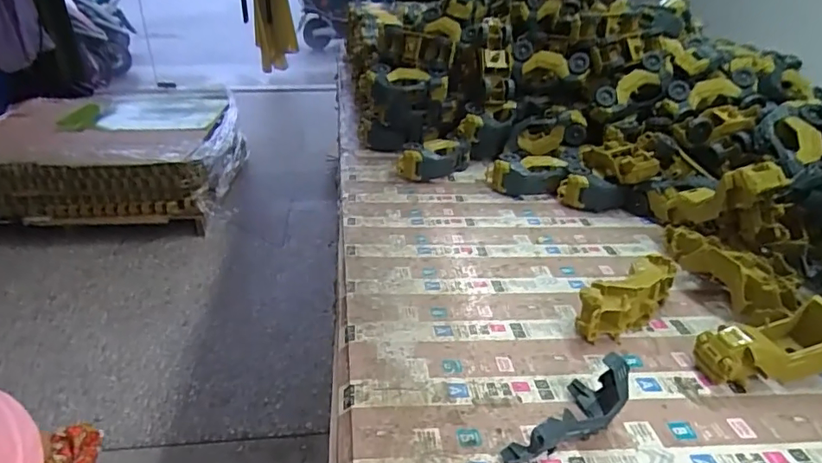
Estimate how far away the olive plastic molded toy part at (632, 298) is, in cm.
59.7
